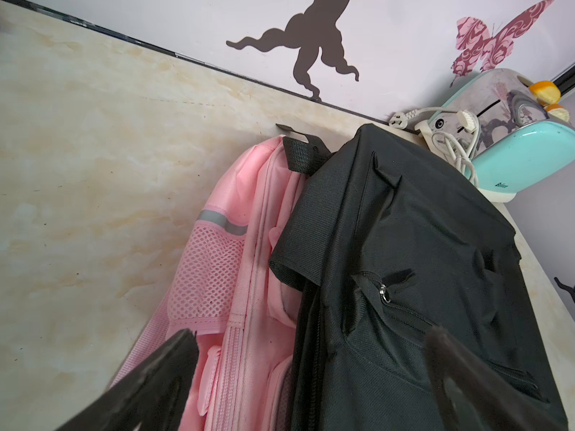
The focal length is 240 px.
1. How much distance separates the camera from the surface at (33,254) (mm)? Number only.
200
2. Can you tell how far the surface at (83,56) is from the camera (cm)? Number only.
30
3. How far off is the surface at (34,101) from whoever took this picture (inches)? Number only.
10
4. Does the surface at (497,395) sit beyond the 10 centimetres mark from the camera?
nope
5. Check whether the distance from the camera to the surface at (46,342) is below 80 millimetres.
nope
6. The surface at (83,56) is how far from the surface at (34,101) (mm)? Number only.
85
